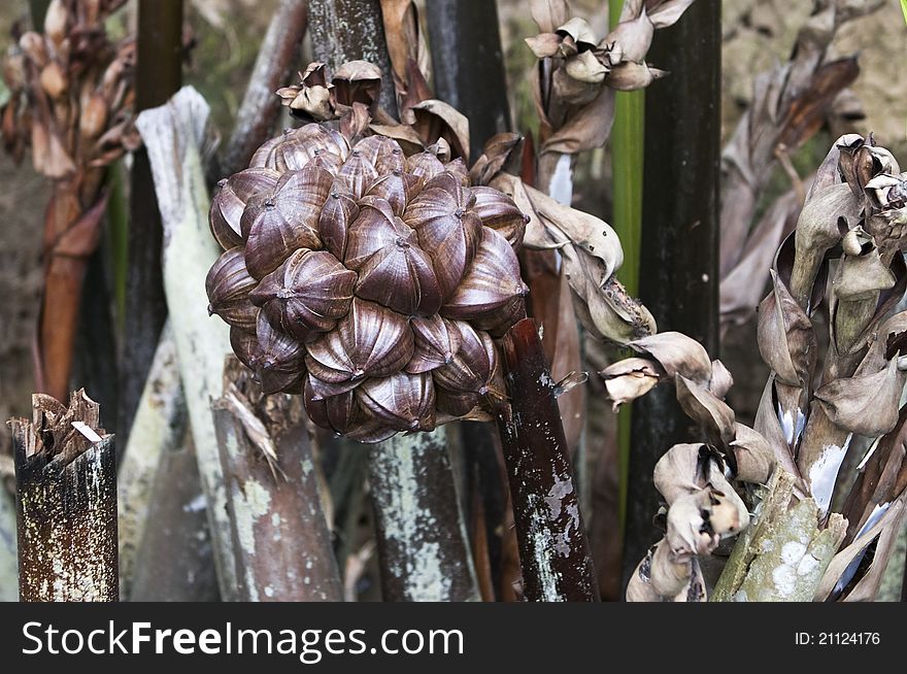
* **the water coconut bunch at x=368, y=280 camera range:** 1.29m.
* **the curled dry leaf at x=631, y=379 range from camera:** 1.43m.
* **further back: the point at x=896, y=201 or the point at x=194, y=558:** The point at x=194, y=558.
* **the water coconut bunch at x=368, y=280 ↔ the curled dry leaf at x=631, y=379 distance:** 0.30m.
